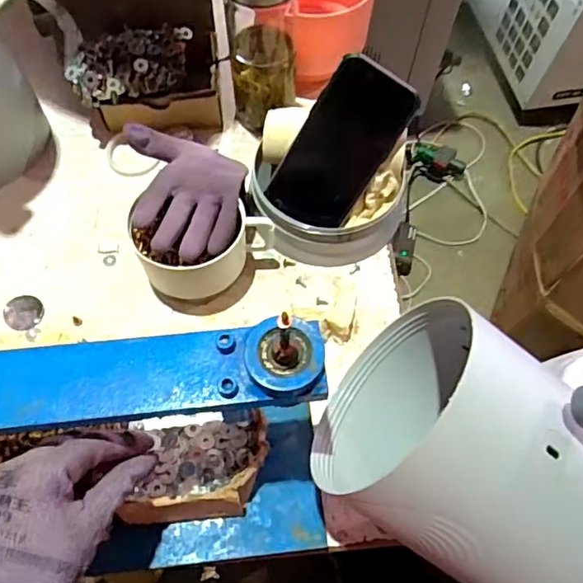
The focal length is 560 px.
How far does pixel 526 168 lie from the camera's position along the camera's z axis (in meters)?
1.550

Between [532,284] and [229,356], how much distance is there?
2.611 feet

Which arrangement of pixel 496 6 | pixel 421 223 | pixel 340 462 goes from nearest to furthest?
pixel 340 462 < pixel 421 223 < pixel 496 6

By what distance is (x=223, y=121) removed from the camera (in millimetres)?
677

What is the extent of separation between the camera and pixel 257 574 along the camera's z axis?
1058mm

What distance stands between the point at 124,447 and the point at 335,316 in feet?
0.789

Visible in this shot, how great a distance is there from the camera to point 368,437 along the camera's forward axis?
467 mm

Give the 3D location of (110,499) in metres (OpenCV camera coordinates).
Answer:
(-0.115, 0.133, 0.354)

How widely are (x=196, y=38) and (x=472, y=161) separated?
3.502ft

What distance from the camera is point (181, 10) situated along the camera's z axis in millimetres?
631

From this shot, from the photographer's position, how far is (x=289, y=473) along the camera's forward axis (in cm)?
47.3

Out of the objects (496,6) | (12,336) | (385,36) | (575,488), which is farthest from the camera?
(496,6)

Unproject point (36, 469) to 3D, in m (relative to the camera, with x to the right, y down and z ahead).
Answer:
(-0.147, 0.102, 0.319)

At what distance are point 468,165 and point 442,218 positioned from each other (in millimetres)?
224

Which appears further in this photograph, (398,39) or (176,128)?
(398,39)

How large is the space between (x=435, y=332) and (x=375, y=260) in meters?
0.171

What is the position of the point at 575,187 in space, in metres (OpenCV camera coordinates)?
(0.444, -0.162, 0.864)

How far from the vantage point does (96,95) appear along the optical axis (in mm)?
603

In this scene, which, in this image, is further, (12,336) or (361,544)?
(12,336)

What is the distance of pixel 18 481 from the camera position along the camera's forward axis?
0.316 meters

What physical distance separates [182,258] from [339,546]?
0.283 metres

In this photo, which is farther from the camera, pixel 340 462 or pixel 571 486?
pixel 340 462

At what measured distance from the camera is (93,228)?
23.52 inches
